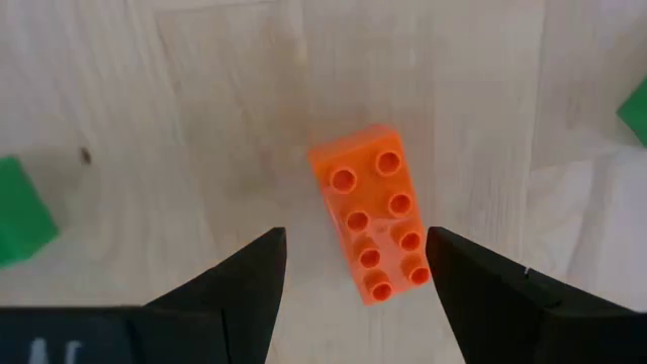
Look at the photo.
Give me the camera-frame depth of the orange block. 113 mm
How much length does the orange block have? 62 mm
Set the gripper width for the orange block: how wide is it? 29 mm
